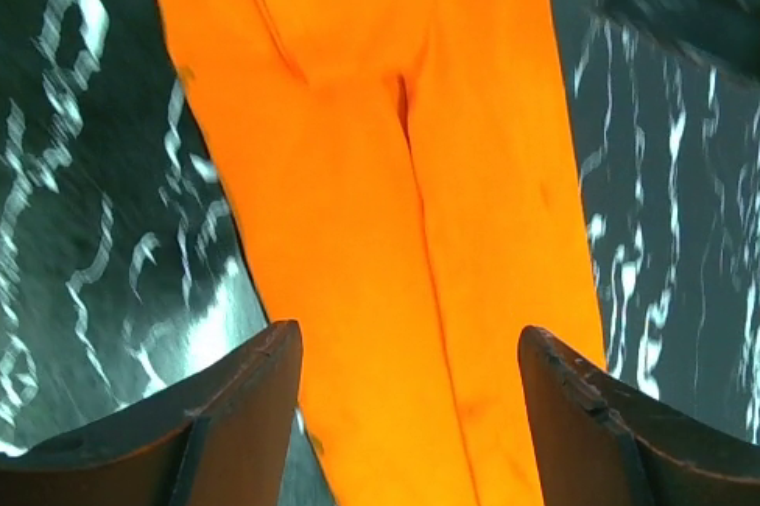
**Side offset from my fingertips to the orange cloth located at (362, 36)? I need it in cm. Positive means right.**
-2.7

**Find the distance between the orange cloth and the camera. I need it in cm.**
30.2

